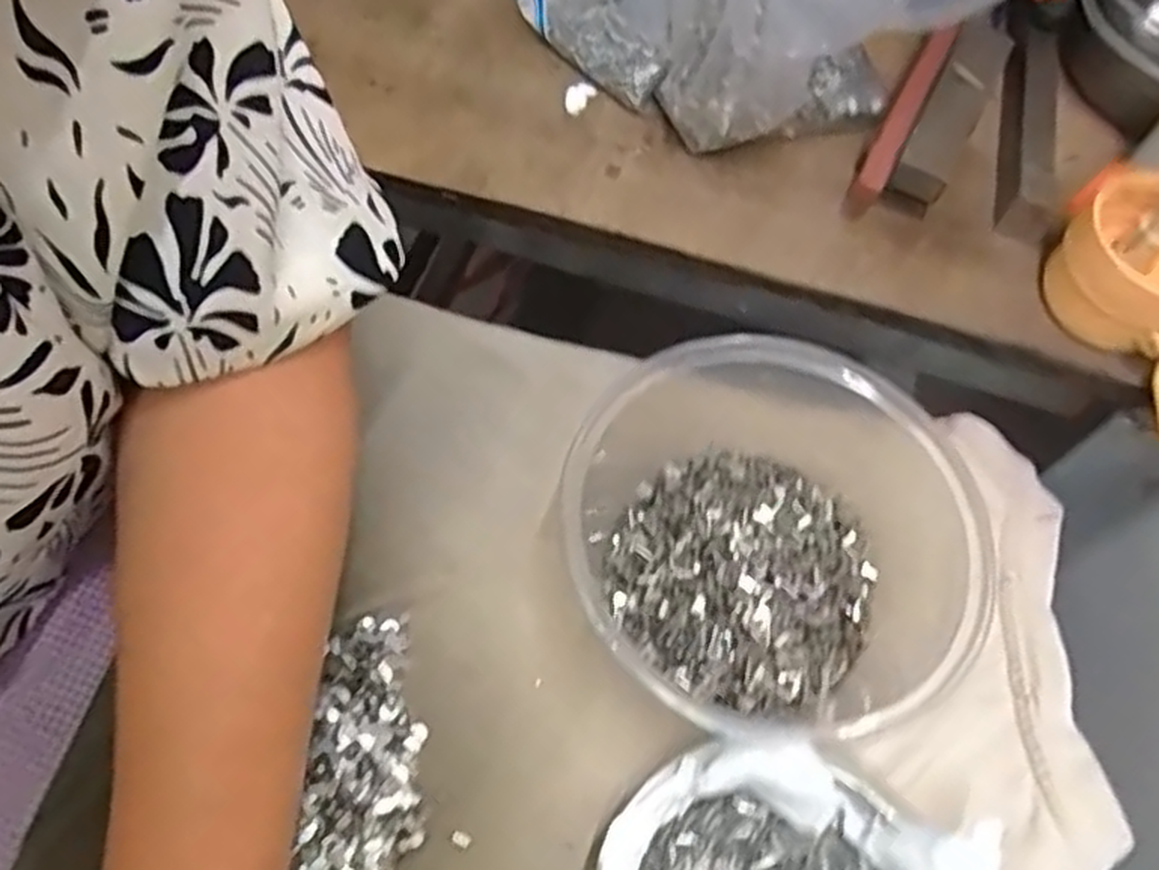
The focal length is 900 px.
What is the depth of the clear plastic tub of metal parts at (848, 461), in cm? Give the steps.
Edge pixels: (560, 540), (994, 540)
Physical span ≈ 15.8 cm
Span in pixels = 994 − 560 = 434 px
Distance from the camera = focal length × physical span / span in pixels = 900 × 15.8 / 434 = 32.8 cm
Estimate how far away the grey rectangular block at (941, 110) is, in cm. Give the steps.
Edge pixels: (990, 17), (904, 197)
Physical span ≈ 9.5 cm
Span in pixels = √((990 − 904)² + (197 − 17)²) = 199 px
Distance from the camera = focal length × physical span / span in pixels = 900 × 9.5 / 199 = 43.0 cm
